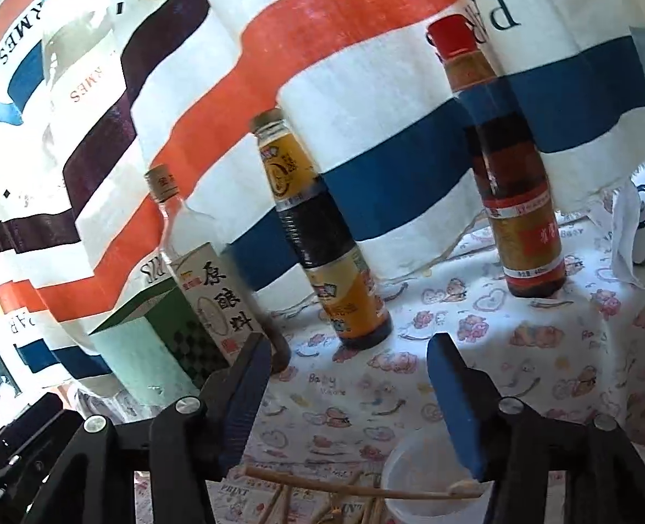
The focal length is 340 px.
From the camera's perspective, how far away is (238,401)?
85 millimetres

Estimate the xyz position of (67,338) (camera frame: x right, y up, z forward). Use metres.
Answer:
(-0.483, -0.146, 0.491)

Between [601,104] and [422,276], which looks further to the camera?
[422,276]

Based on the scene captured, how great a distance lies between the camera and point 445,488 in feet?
0.756

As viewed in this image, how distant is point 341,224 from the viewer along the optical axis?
29.9 centimetres

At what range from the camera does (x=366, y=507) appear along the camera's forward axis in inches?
11.50

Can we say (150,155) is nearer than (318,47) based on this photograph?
No

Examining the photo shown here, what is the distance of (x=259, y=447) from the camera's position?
0.395 metres

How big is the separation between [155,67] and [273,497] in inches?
20.54

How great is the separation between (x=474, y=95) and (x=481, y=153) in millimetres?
49

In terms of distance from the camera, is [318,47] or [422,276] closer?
[318,47]

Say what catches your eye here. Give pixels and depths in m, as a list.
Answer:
- translucent white plastic cup (432,522): 0.173 m

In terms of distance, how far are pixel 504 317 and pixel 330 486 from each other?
19.8 centimetres

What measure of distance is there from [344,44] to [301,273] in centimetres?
24.4

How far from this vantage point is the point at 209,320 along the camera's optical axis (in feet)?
1.129

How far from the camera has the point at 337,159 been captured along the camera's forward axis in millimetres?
249

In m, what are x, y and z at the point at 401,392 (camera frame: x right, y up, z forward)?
(0.074, -0.125, 0.298)

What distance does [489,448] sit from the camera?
61mm
